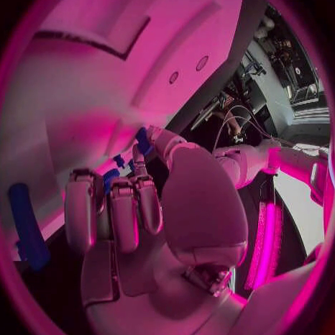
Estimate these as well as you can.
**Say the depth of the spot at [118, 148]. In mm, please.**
121

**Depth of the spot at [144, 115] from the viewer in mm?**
114

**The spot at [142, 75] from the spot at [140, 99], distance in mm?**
20

